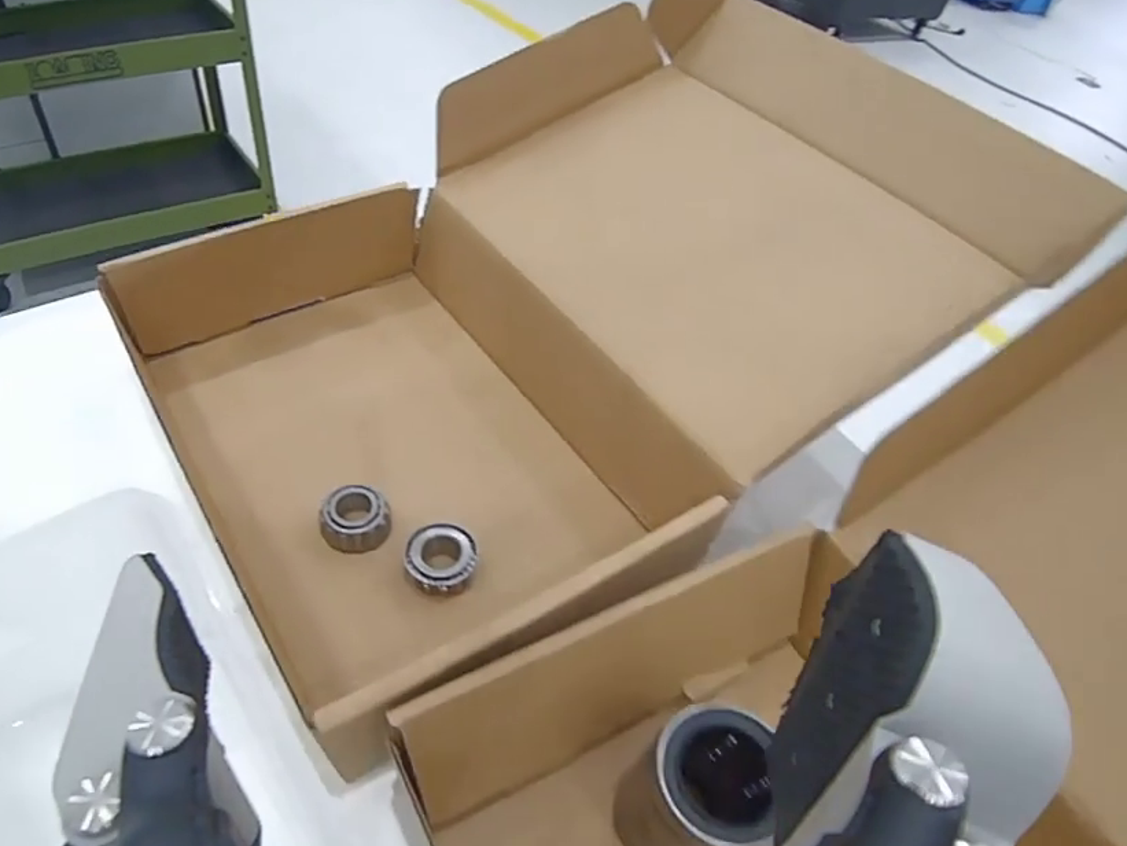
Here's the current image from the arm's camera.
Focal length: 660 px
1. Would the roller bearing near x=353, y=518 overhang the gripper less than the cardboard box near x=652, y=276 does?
yes
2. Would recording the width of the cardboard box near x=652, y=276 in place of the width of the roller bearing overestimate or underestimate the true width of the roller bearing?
overestimate
